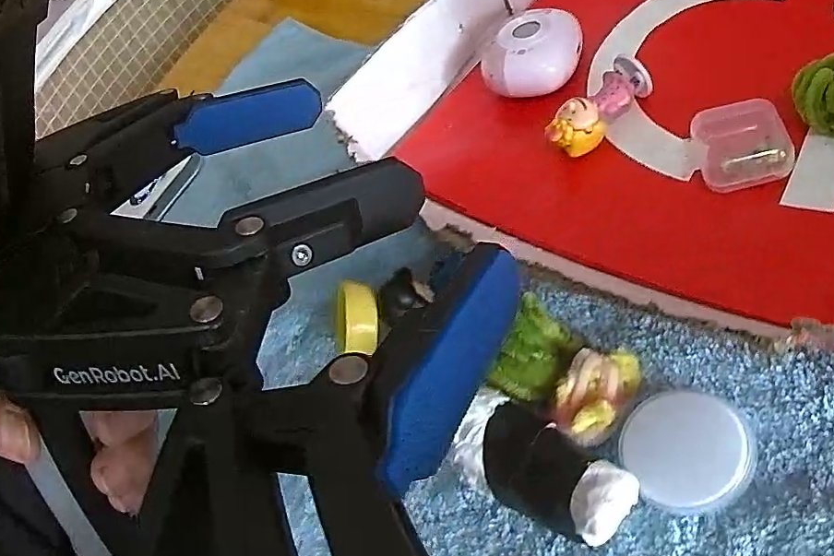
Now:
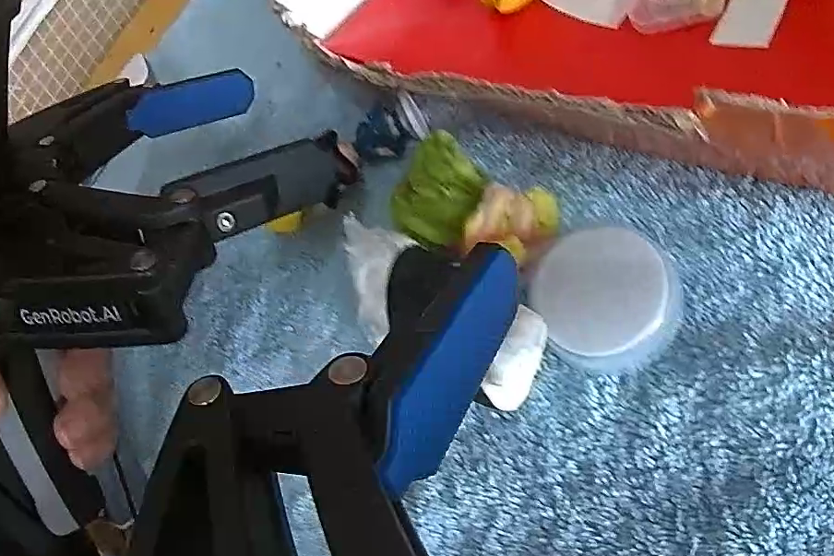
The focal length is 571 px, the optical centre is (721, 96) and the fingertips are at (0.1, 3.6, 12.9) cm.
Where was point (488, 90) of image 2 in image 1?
[566, 265]
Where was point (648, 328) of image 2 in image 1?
[728, 484]
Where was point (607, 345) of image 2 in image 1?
[692, 497]
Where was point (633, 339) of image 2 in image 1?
[715, 494]
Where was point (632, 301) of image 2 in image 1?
[712, 459]
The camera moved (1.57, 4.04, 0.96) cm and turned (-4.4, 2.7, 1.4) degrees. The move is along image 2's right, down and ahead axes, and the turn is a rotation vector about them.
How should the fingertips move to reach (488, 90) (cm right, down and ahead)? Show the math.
Match in image 1: (566, 265)
Lens distortion: too large to triangulate
Depth by eye ~ 12.8 cm
Right of the camera ~ -5.6 cm
Down from the camera ~ -0.1 cm
From the fingertips = (right, down, depth) - fingertips = (-5.6, -0.1, 12.8) - (0.1, 3.6, 12.9) = (-5.7, -3.7, -0.1) cm
If I closed now, would that point be between the fingertips? no
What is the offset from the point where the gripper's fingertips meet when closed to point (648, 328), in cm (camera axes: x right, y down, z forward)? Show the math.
Match in image 1: (728, 484)
Lens distortion: too large to triangulate
Depth by eye ~ 12.6 cm
Right of the camera ~ -1.7 cm
Down from the camera ~ 5.5 cm
From the fingertips = (right, down, depth) - fingertips = (-1.7, 5.5, 12.6) - (0.1, 3.6, 12.9) = (-1.8, 1.9, -0.3) cm
If I closed now, would that point be between the fingertips? maybe
